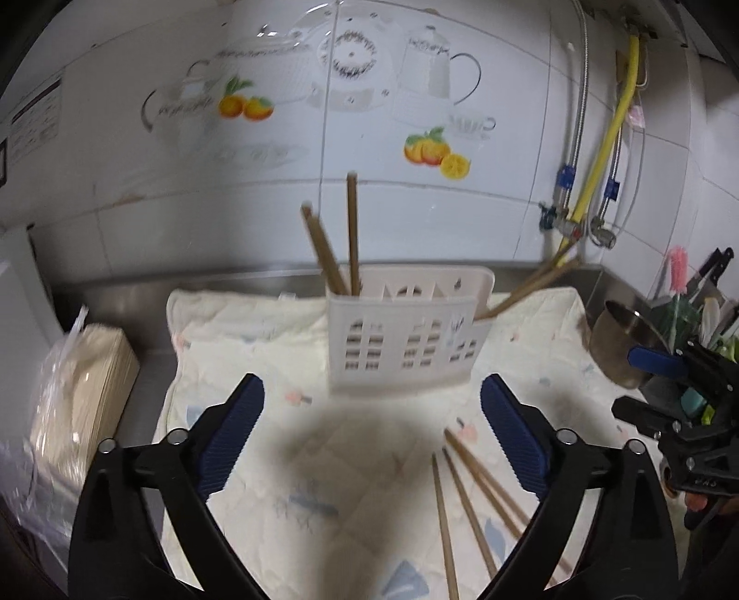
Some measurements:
Looking at this photo, would you say point (603, 387) is nearer to the camera than point (615, 278)?
A: Yes
B: No
A: Yes
Looking at this photo, would you say point (423, 221) is nearer to the camera than point (372, 408)?
A: No
B: Yes
A: No
Work out how far point (471, 107) is from the camera's viewpoint.
A: 11.8 inches
B: 16.6 inches
A: 11.8 inches
Distance of point (367, 287) from the lens?
A: 12.4 inches
B: 26.3 inches
C: 55.9 inches
D: 119.0 inches
A: 12.4 inches
Please compute the straight-line distance between point (372, 408) and point (423, 221).
A: 10.0 inches
B: 1.0 inches
C: 4.6 inches
D: 2.1 inches
A: 10.0 inches
Less than 6 inches between the lens and point (333, 108)?
A: No
B: Yes
A: No
